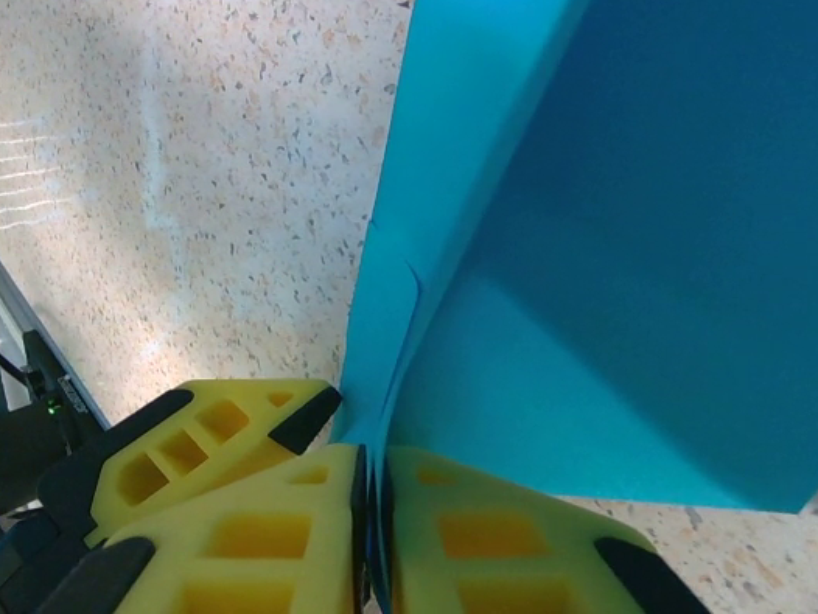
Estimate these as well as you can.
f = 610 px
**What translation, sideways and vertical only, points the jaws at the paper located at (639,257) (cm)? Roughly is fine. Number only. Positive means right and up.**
(4, 3)

